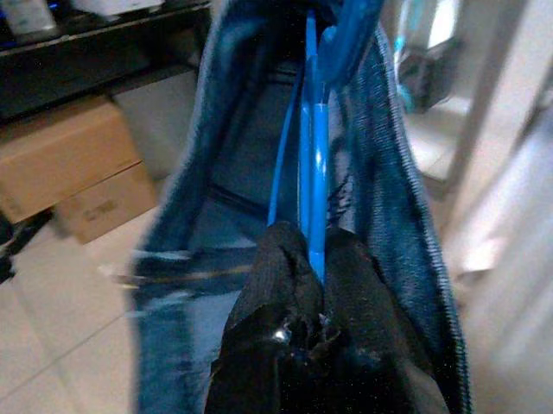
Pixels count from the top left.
Q1. Which object lies further away from the lens, point (41,392) or point (327,57)?
A1. Point (41,392) is the farther one.

Q2. Between point (376,267) and point (172,212), how much farther out is the latter? I need it in m.
A2. Roughly 0.083 meters.

Q3. I want to know how far point (230,60) is from the camera. I need it in m.
A3. I'd say 0.137 meters.

